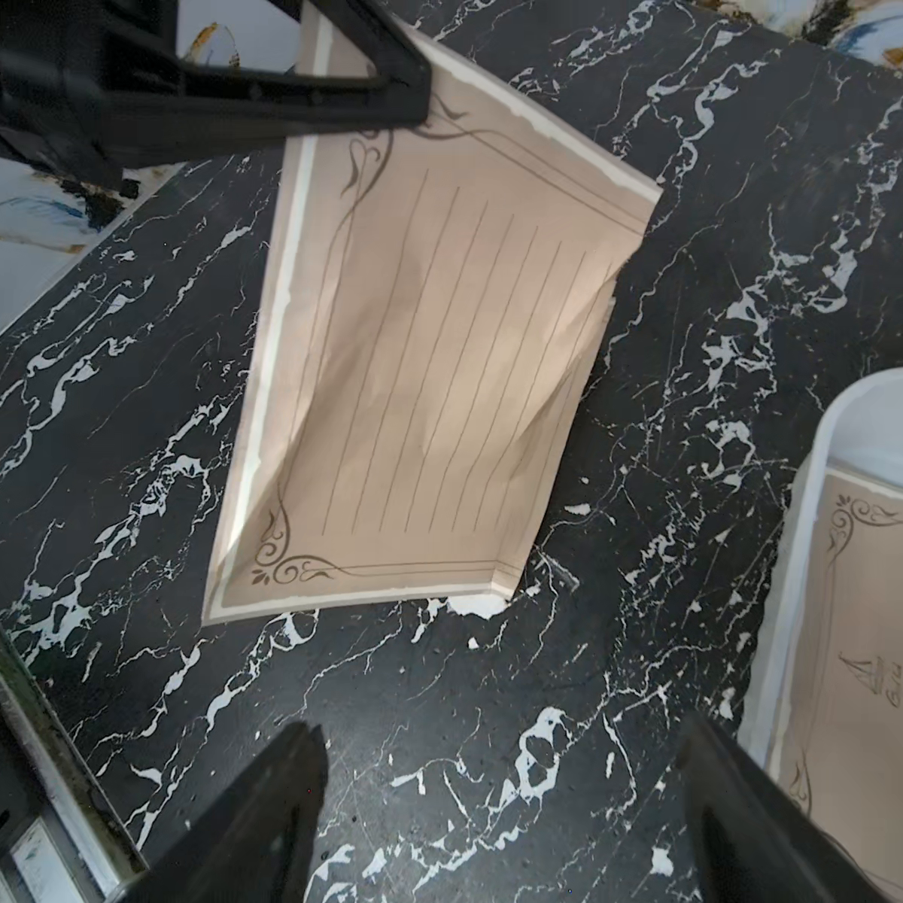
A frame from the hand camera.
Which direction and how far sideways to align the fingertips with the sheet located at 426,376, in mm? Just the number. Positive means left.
+30

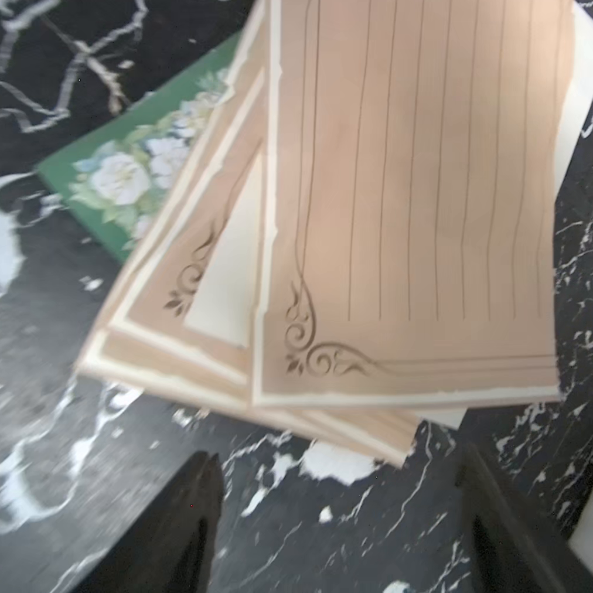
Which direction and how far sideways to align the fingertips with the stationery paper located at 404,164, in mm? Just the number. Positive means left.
-24

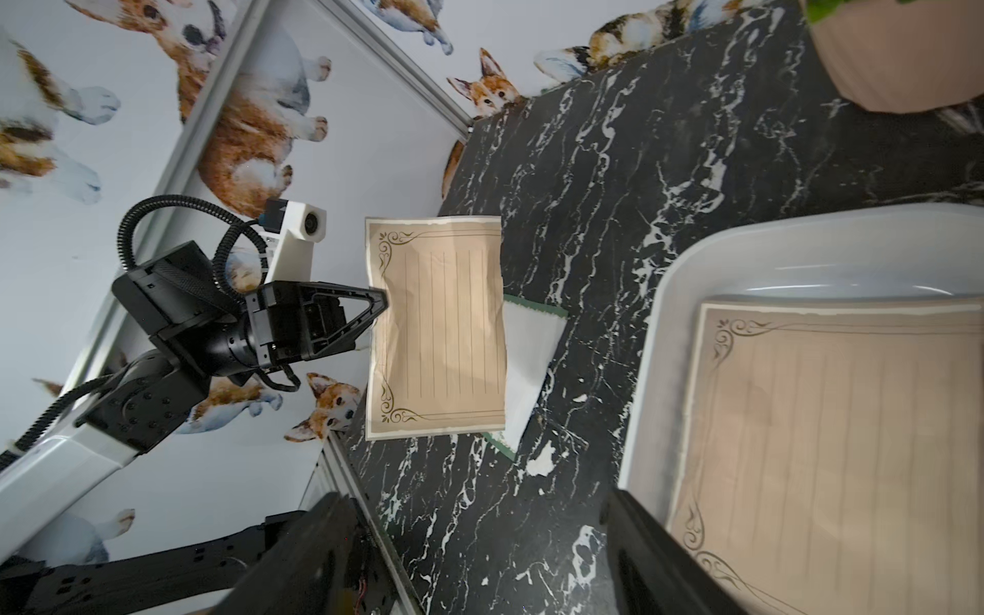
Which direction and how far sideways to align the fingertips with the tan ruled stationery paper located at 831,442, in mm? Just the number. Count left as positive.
-208

